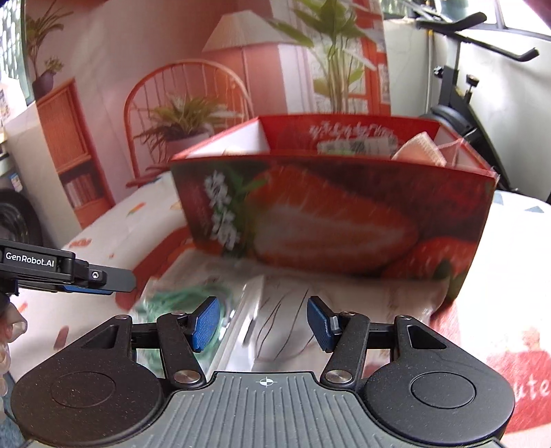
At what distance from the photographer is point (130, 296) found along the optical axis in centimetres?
27.9

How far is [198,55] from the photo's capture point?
603 millimetres

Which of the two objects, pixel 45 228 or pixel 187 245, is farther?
pixel 45 228

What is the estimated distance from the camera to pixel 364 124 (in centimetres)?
34.1

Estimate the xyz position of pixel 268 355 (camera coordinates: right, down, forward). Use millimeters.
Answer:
(3, 78, 164)

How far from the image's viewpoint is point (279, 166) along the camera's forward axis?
202 mm

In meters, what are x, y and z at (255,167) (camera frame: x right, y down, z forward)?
(-0.007, -0.062, 0.213)

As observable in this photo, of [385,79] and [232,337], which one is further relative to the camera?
[385,79]

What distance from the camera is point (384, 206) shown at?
18.0 centimetres

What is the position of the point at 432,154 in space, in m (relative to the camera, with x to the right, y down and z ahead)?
(0.146, -0.074, 0.179)

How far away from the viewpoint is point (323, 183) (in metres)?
0.19

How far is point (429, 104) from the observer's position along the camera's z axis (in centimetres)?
100.5

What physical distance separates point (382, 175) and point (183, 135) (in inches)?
28.64

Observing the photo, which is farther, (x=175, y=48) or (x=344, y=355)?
(x=175, y=48)

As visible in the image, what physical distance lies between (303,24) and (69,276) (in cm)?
85.7

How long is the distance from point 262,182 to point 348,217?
7.8cm

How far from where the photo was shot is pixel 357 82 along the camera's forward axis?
2.287 ft

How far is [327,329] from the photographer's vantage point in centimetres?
9.5

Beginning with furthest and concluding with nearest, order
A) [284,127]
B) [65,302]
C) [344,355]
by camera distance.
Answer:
[284,127] → [65,302] → [344,355]

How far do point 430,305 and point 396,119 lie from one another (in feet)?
0.92

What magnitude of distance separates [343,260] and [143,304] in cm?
20.5

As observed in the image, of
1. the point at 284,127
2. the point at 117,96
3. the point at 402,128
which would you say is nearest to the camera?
the point at 402,128

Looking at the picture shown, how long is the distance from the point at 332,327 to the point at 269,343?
88mm
